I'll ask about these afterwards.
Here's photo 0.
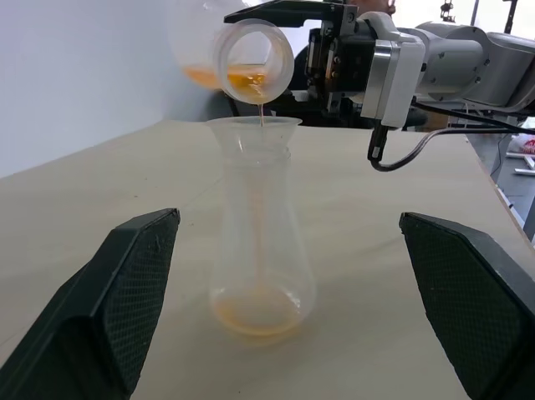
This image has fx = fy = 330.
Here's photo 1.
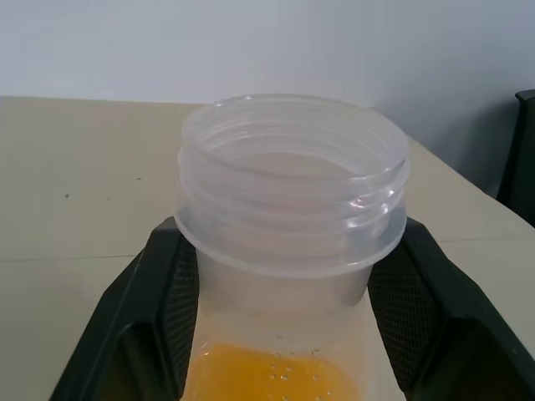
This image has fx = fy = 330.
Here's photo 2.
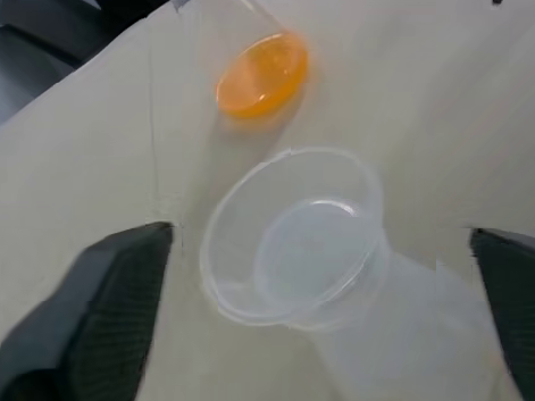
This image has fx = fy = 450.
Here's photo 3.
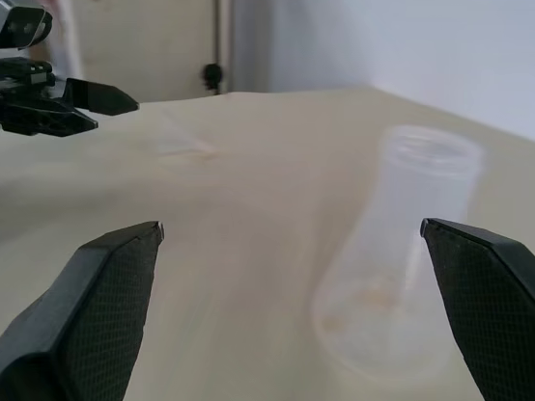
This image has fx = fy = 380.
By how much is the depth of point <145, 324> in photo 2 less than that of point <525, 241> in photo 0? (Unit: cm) 28.3 cm
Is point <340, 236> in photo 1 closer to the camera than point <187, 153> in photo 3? Yes
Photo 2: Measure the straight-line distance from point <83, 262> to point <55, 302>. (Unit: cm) Approximately 1.0 cm
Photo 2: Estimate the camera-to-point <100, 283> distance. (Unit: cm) Approximately 6.7 cm
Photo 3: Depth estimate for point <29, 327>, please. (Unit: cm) Approximately 5.8 cm
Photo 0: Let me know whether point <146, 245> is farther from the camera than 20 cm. No
